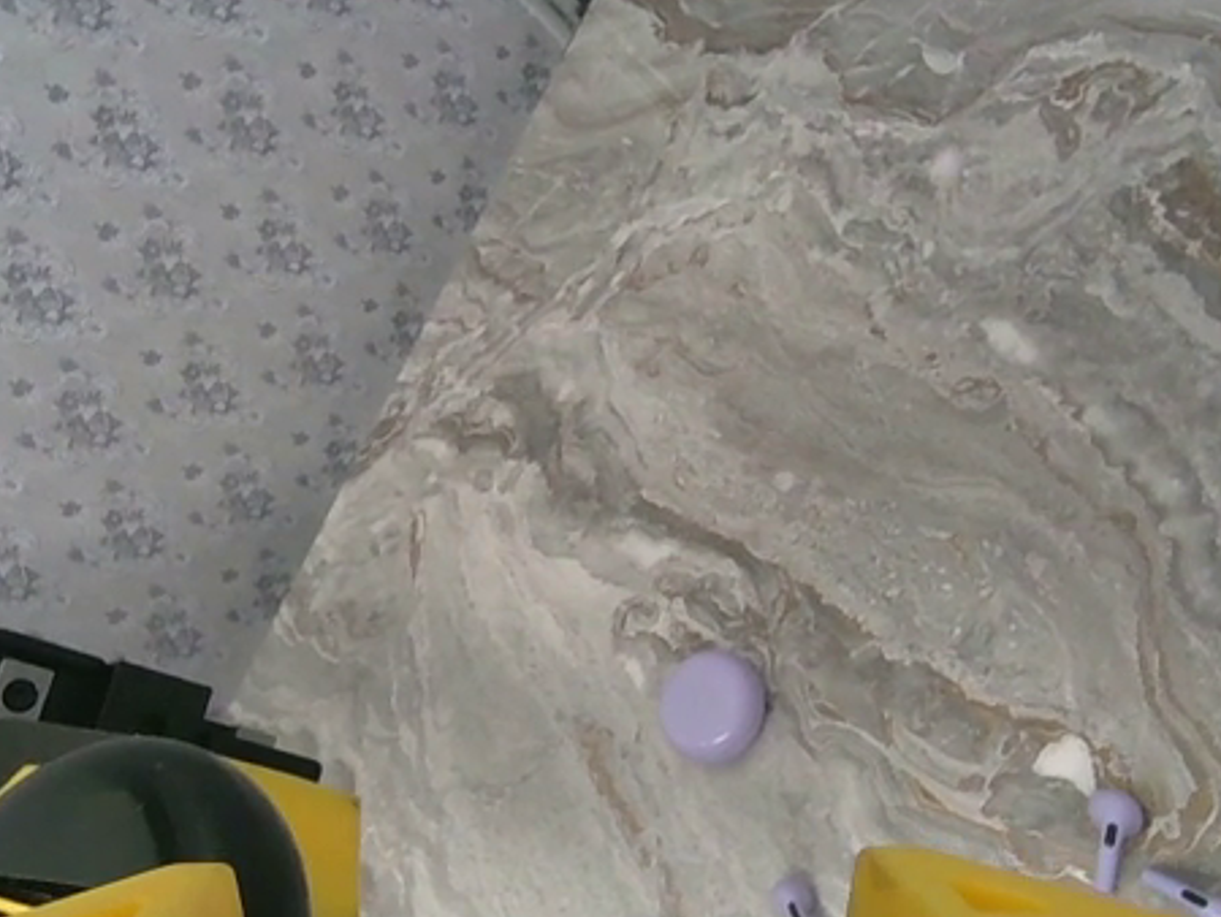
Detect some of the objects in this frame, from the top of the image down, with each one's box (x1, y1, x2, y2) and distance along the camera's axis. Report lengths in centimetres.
small white stone: [928, 147, 966, 190]; 50.7 cm
small white stone: [980, 317, 1039, 366]; 44.9 cm
small white stone: [1034, 735, 1096, 798]; 36.7 cm
purple wireless earbud: [1088, 787, 1145, 895]; 33.9 cm

